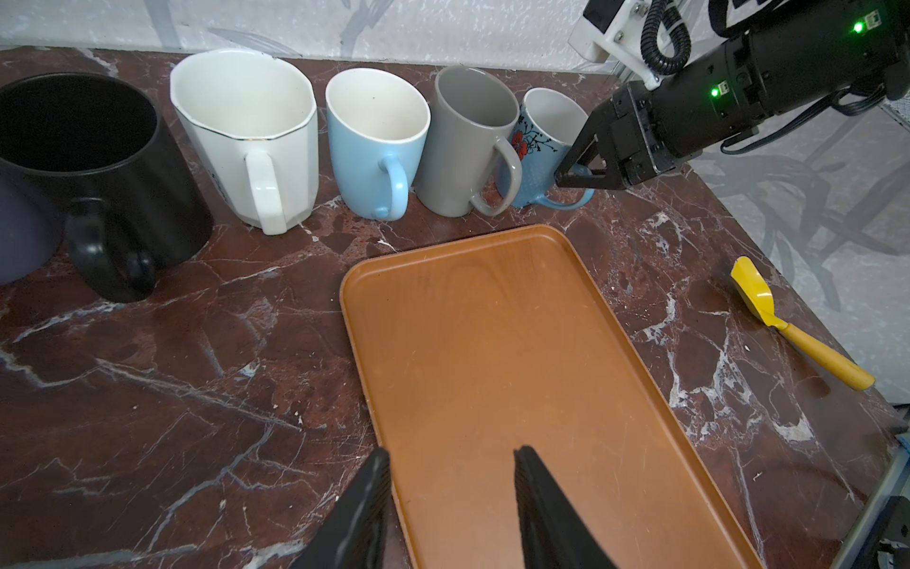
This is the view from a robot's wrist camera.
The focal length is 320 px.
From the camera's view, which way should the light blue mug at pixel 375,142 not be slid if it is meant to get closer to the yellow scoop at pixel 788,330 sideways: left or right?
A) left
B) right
A)
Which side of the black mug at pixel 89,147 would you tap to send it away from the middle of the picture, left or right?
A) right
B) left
A)
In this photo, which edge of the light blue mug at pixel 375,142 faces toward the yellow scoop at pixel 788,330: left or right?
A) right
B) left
A)
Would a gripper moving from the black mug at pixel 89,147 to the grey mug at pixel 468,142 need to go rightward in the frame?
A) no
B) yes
B)
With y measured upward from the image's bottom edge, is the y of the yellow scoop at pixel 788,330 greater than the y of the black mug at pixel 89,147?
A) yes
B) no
B)
